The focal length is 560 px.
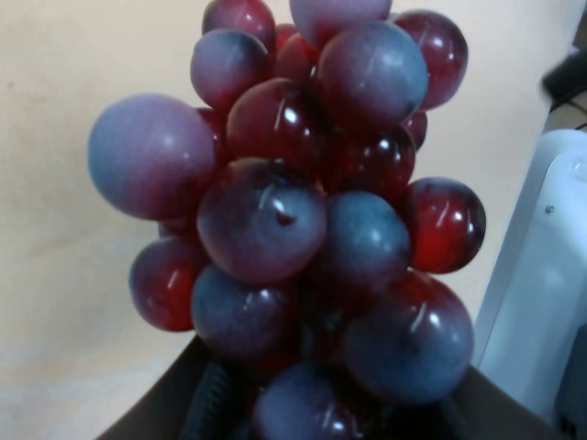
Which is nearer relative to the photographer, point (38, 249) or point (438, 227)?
point (438, 227)

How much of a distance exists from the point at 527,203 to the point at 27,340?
46.3cm

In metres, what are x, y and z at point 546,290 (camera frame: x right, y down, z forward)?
(0.248, 0.068, 0.561)

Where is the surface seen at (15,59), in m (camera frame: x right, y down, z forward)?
(-0.177, -0.103, 0.357)

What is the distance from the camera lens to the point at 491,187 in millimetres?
391

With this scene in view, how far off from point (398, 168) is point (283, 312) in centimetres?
3.5

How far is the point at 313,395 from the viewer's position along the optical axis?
0.09 m

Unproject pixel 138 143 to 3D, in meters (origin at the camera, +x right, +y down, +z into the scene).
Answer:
(-0.024, -0.012, 0.084)

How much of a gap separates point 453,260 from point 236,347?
0.138ft

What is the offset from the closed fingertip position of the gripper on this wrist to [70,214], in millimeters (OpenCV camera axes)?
(-146, -33, 234)

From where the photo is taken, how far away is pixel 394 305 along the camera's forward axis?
82 millimetres

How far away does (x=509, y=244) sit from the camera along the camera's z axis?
562 millimetres

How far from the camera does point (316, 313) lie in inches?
3.76

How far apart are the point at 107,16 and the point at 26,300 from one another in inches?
7.38

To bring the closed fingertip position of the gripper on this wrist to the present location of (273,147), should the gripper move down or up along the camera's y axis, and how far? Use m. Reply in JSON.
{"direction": "up", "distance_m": 0.041}

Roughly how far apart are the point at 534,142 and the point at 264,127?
0.35 meters

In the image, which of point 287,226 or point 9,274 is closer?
point 287,226

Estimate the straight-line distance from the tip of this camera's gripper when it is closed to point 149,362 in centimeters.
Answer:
26.1

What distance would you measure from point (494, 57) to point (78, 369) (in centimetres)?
34.7

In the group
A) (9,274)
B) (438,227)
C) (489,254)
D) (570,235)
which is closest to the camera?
(438,227)

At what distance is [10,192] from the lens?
13.81 inches

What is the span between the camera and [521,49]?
15.68 inches

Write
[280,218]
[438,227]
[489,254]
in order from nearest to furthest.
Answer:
[280,218], [438,227], [489,254]

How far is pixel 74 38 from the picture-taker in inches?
14.23

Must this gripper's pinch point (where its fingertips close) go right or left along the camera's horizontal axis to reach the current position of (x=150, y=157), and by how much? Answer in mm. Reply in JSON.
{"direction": "left", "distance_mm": 25}

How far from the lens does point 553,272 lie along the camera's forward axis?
0.56 m

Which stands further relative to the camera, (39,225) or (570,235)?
(570,235)
